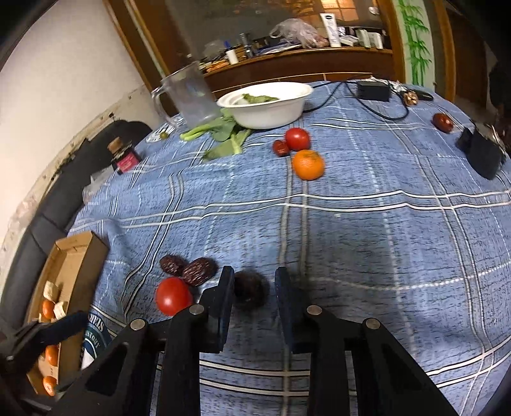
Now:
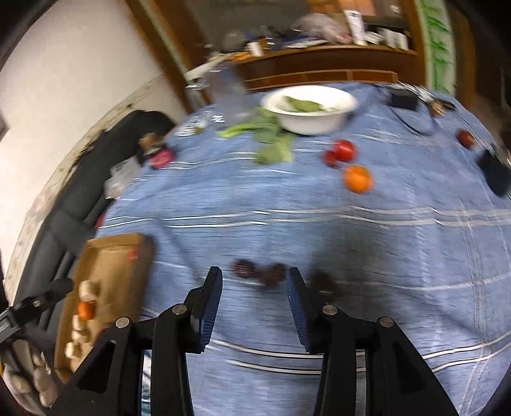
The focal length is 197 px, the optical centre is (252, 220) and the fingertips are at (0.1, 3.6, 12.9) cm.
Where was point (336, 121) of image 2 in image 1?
[289, 112]
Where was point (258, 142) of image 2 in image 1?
[215, 142]
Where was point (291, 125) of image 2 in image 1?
[242, 119]
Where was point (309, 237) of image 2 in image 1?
[245, 230]
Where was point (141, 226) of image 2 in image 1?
[99, 227]
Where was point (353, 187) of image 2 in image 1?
[299, 173]
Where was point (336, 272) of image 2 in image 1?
[270, 267]
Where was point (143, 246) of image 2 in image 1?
[96, 245]
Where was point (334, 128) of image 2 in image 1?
[289, 120]
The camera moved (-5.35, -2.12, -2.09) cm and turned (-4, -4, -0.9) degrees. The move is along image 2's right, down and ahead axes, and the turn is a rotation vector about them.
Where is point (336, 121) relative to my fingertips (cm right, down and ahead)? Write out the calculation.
In image 1: (289, 112)
Lens distortion: too large to triangulate
Estimated depth ≈ 25.4 cm
Right of the camera ≈ 12.8 cm
Down from the camera ≈ -15.1 cm
Offset = (right, down, depth) − fingertips = (12.8, -15.1, 25.4) − (0.1, 3.6, 12.9) = (12.7, -18.7, 12.5) cm
If I closed now, would that point be between the fingertips? no
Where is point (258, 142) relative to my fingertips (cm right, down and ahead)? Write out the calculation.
In image 1: (215, 142)
Lens distortion: too large to triangulate
Estimated depth ≈ 33.4 cm
Right of the camera ≈ 1.1 cm
Down from the camera ≈ -14.0 cm
Offset = (right, down, depth) − fingertips = (1.1, -14.0, 33.4) − (0.1, 3.6, 12.9) = (1.0, -17.6, 20.5) cm
If I closed now, would that point be between the fingertips? no
